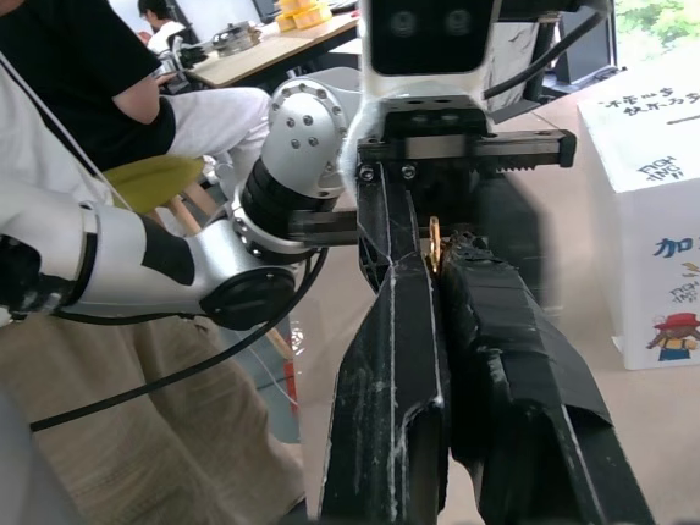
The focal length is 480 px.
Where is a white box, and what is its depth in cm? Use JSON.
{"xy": [685, 161], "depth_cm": 26.0}
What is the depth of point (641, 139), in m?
0.287
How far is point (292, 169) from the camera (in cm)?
28.2
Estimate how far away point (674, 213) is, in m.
0.262
